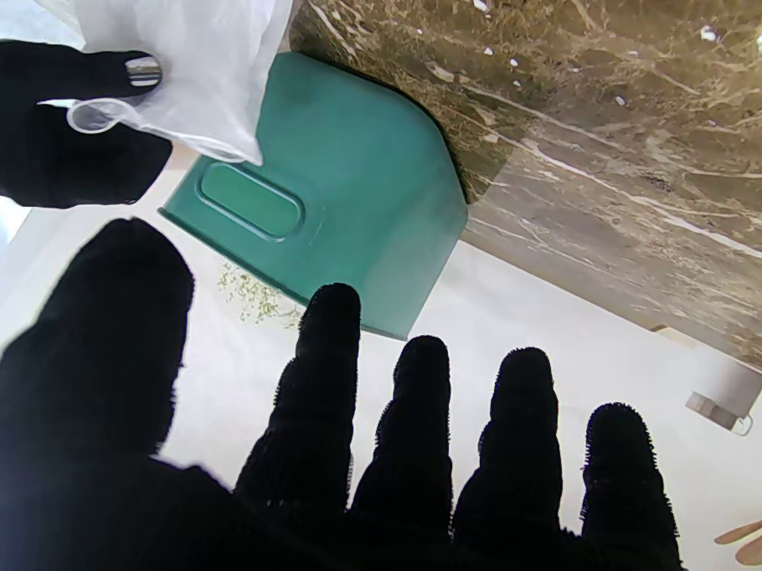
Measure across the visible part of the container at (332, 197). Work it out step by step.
Real size ≈ 14.4 cm
Edge pixels: (273, 287), (397, 92)
Apparent size = √((397 − 273)² + (287 − 92)²) = 231 px
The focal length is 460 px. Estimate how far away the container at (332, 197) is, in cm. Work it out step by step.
Distance from the camera = focal length × real size / apparent size = 460 × 14.4 / 231 = 28.7 cm
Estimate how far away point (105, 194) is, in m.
0.268
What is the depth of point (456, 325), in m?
0.623
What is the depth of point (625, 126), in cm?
19.7
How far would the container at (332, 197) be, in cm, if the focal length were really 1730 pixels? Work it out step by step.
Distance from the camera = focal length × real size / apparent size = 1730 × 14.4 / 231 = 107.8 cm
